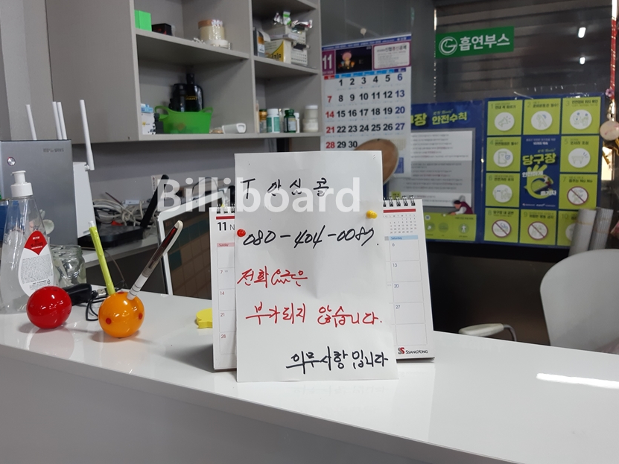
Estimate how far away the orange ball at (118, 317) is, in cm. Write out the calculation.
Endpoints: (121, 291), (121, 338)
Real size: about 6.7 cm
Apparent size = 338 - 291 = 47 px
Focal length: about 540 px
Distance = focal length * real size / apparent size = 540 * 6.7 / 47 = 77.0 cm
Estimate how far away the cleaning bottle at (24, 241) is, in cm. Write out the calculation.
Endpoints: (22, 170), (21, 311)
Real size: about 24.2 cm
Apparent size = sqrt((22 - 21)^2 + (311 - 170)^2) = 141 px
Distance = focal length * real size / apparent size = 540 * 24.2 / 141 = 92.7 cm
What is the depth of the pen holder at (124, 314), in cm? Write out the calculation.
Endpoints: (121, 291), (121, 338)
Real size: about 6.7 cm
Apparent size = 338 - 291 = 47 px
Distance = focal length * real size / apparent size = 540 * 6.7 / 47 = 77.0 cm
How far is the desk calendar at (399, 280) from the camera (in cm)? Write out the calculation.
Endpoints: (210, 283), (429, 283)
Real size: about 27.0 cm
Apparent size = 429 - 210 = 219 px
Distance = focal length * real size / apparent size = 540 * 27.0 / 219 = 66.6 cm
